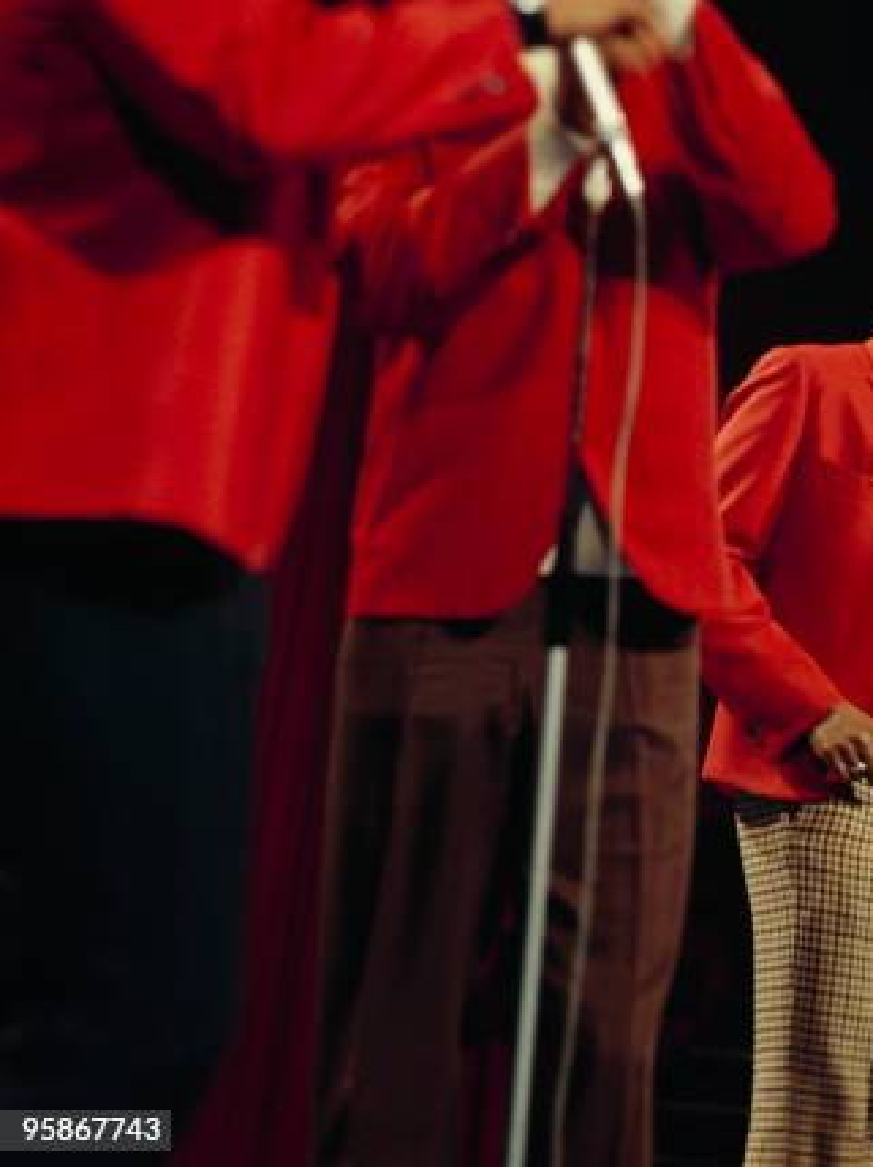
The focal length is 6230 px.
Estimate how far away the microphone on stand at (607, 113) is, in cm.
523.8
